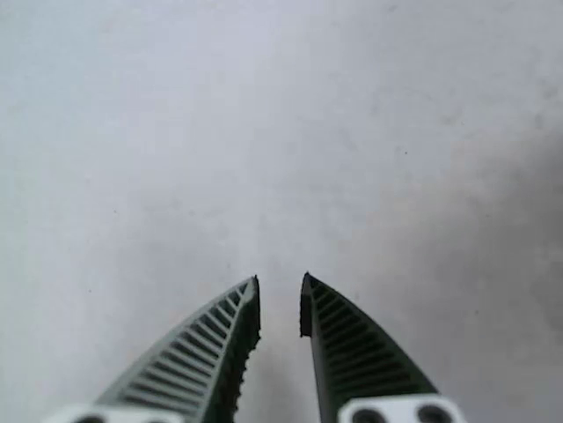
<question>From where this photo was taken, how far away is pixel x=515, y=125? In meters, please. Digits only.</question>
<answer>0.190</answer>
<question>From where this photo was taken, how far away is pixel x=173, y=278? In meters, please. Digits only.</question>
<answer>0.211</answer>
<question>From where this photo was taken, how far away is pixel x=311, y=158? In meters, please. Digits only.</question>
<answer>0.212</answer>
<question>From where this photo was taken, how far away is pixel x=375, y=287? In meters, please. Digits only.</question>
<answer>0.185</answer>
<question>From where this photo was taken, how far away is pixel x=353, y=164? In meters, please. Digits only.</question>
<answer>0.205</answer>
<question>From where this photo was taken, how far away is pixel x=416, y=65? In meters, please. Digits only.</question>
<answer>0.212</answer>
